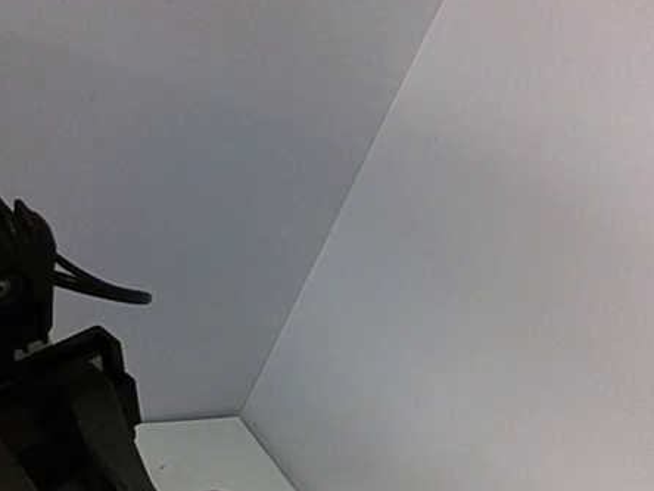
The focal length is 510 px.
the spot at column 99, row 244 depth (from camera) = 54.2 centimetres
more distant: the spot at column 124, row 189 or the spot at column 11, row 157 = The spot at column 124, row 189
viewer distance to the spot at column 436, row 481 = 59.2 centimetres
Euclidean the spot at column 99, row 244–the spot at column 629, row 407 = 61.4 centimetres
deeper of the spot at column 430, row 413 and the spot at column 588, row 236 = The spot at column 430, row 413
the spot at column 629, row 407 distance to camera = 45.1 centimetres
direct distance the spot at column 436, row 481–the spot at column 430, row 413 = 9.0 centimetres
